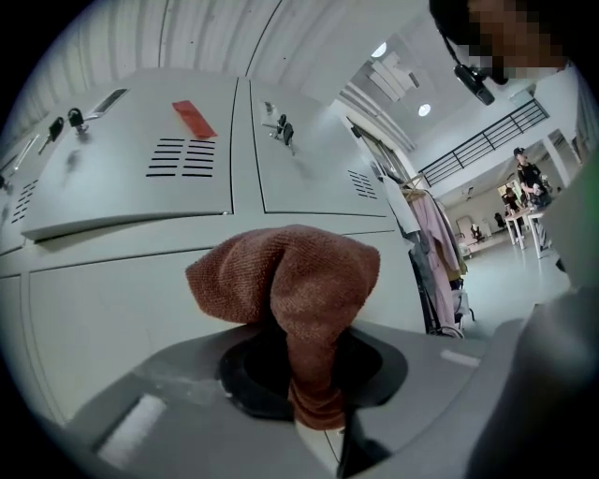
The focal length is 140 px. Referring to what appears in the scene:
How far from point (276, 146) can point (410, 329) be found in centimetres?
38.6

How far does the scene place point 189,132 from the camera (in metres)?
0.115

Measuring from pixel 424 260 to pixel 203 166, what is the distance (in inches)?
41.75

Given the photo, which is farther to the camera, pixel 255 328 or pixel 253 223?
pixel 253 223

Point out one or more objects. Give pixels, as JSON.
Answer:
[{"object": "grey locker door", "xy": [102, 308]}]

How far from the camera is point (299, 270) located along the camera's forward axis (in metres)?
0.068

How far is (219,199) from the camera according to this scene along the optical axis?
4.62 inches

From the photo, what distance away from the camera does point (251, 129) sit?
0.166 m

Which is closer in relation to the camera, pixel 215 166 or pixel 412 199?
pixel 215 166

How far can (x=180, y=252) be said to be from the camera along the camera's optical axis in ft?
0.300

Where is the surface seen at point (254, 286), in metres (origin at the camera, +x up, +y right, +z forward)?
(-0.022, -0.025, 0.068)

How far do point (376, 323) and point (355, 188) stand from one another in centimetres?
22.3

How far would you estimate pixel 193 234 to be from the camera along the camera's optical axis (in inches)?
3.93

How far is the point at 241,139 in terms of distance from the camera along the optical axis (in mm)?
151

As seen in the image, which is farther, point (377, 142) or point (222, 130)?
point (377, 142)

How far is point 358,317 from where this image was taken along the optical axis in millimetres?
154

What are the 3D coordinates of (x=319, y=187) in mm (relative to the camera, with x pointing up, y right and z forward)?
(78, 24, 191)

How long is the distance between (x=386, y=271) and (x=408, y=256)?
11.5 centimetres
